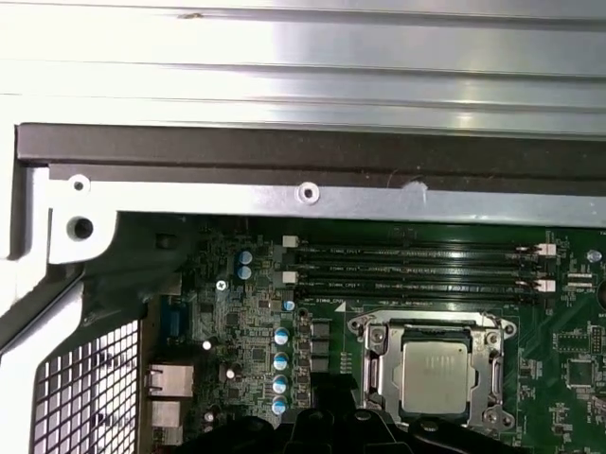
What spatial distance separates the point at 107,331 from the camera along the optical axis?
0.159m

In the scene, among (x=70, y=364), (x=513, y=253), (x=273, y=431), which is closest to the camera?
(x=273, y=431)

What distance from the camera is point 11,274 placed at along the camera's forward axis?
8.3cm

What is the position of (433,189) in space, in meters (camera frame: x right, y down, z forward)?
(0.028, -0.009, 0.081)

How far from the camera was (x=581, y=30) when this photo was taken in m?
0.251

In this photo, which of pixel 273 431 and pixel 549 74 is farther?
pixel 549 74

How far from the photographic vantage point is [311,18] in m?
0.252

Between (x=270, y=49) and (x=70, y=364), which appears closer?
(x=70, y=364)

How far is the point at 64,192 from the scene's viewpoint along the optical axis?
0.082m

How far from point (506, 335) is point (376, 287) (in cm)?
8.5

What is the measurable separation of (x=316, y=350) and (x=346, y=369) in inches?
0.92

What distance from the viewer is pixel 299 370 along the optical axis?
227 millimetres

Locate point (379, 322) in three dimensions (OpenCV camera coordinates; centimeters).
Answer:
(4.6, 5.4, 22.6)

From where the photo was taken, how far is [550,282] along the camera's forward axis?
0.689 ft

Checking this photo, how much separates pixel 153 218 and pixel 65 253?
51 mm

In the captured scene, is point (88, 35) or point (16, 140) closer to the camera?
point (16, 140)

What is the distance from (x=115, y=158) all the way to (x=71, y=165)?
0.41 inches

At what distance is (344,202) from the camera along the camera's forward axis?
81 mm

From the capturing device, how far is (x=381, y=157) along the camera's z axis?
0.261 ft

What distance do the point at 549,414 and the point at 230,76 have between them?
0.975ft

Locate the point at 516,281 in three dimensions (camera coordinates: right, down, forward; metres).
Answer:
(0.129, 0.030, 0.224)

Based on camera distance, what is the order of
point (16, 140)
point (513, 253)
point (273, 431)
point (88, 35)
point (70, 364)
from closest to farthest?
point (16, 140), point (273, 431), point (70, 364), point (513, 253), point (88, 35)

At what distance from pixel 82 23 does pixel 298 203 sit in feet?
0.858
